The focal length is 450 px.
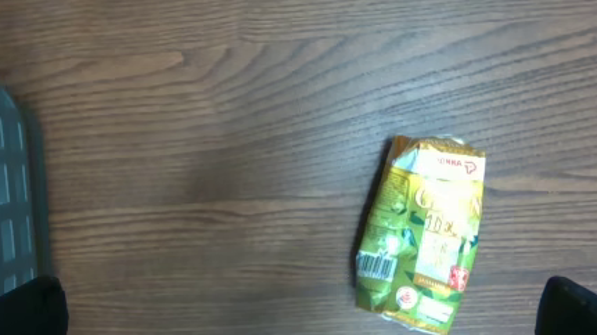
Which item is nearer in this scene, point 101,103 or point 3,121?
point 3,121

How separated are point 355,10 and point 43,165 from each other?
284 mm

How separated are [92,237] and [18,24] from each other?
0.190m

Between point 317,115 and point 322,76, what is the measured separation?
0.102ft

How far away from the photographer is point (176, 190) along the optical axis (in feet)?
1.184

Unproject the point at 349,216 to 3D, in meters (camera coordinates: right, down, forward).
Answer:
(0.040, 0.038, 0.354)

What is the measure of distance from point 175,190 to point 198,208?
0.024 meters

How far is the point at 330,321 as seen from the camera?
35.6cm

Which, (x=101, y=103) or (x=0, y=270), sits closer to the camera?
(x=0, y=270)

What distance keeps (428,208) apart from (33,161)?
30.6cm

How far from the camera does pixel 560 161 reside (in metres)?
0.346

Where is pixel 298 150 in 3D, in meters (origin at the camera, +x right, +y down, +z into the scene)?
(0.000, -0.014, 0.356)

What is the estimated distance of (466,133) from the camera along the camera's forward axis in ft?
1.148

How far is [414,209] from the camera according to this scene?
0.309 meters

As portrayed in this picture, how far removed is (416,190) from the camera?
306 mm

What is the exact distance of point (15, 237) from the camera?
300 mm

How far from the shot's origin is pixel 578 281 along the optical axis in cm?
34.6

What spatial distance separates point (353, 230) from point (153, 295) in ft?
0.550

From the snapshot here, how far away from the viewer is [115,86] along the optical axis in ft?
1.191

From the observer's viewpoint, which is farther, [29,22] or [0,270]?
[29,22]

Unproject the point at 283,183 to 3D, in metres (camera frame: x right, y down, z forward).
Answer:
(-0.012, 0.012, 0.357)
